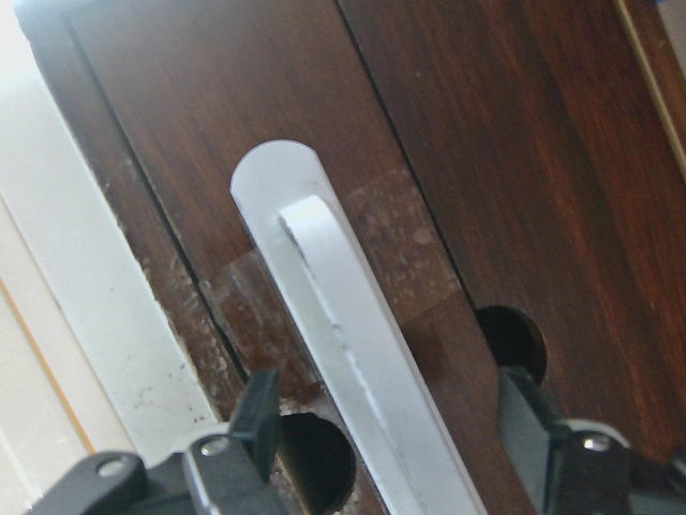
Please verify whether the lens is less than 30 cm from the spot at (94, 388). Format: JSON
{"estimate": true}

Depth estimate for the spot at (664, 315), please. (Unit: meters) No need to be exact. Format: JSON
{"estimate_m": 0.19}

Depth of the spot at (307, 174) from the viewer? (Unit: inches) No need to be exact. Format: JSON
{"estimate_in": 6}

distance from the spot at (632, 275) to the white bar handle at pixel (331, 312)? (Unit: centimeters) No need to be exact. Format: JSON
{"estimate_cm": 12}

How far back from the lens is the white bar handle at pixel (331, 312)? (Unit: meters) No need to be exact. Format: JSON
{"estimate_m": 0.13}

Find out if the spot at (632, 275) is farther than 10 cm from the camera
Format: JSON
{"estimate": true}

